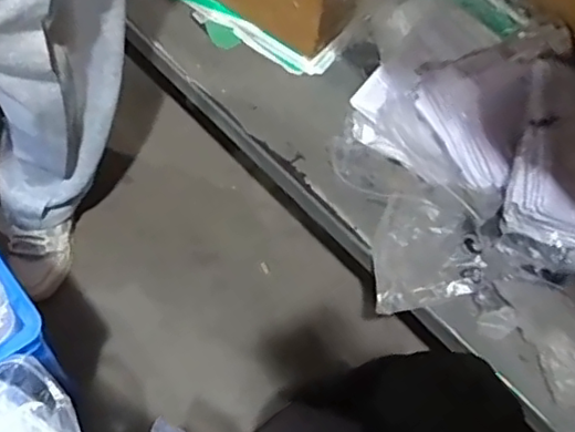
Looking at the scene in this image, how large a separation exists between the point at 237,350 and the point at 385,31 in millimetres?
546

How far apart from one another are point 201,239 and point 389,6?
465 mm

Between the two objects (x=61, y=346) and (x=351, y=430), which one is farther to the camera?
(x=61, y=346)

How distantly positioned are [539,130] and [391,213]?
0.201m

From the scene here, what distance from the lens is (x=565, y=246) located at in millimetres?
823

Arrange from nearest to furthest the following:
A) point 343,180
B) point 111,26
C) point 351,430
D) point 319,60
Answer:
point 351,430
point 111,26
point 343,180
point 319,60

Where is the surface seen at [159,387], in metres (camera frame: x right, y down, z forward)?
(-0.189, 0.251, 0.959)

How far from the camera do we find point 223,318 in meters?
1.028

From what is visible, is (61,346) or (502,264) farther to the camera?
(61,346)

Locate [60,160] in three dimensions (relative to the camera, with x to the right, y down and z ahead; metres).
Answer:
(-0.327, -0.080, 0.925)

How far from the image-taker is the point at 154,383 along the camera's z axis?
96.2 centimetres

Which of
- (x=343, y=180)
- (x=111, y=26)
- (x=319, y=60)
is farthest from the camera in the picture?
(x=319, y=60)

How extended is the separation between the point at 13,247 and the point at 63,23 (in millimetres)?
378

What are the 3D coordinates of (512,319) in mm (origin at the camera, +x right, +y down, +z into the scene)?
(276, 130, 875)

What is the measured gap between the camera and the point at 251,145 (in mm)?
983

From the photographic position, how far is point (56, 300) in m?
0.994

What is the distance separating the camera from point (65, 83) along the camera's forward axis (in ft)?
2.629

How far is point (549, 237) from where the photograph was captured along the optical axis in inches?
32.91

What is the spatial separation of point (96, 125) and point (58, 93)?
0.479 feet

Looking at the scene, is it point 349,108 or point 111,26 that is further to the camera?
point 349,108

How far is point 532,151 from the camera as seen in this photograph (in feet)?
2.847

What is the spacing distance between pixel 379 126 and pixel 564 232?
0.265 meters

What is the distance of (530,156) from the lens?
86.8 cm
